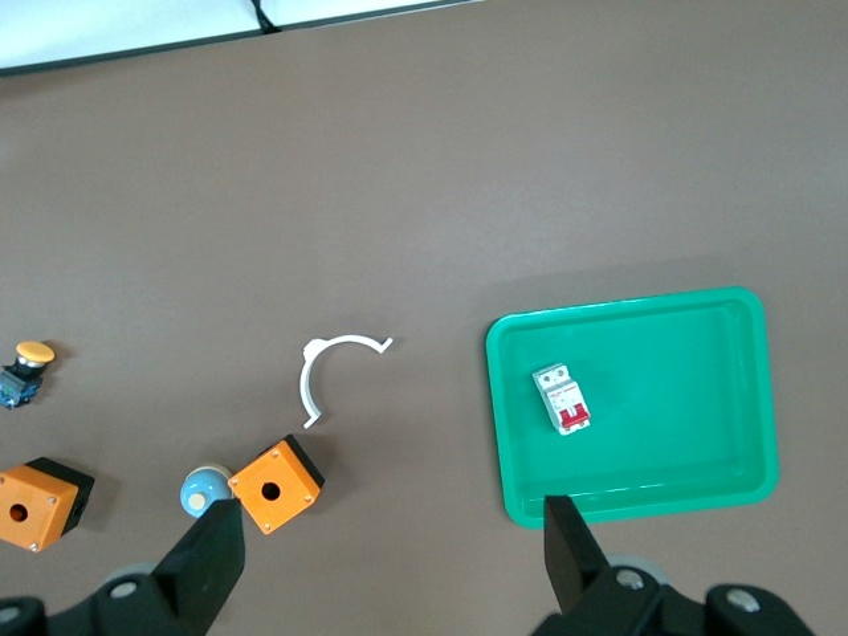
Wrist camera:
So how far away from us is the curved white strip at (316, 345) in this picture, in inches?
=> Approx. 25.1 in.
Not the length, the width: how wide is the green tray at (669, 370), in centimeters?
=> Approx. 33.2 cm.
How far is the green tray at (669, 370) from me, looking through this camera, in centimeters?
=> Approx. 63.6 cm.
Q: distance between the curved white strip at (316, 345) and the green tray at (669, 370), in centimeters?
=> Approx. 44.2 cm.
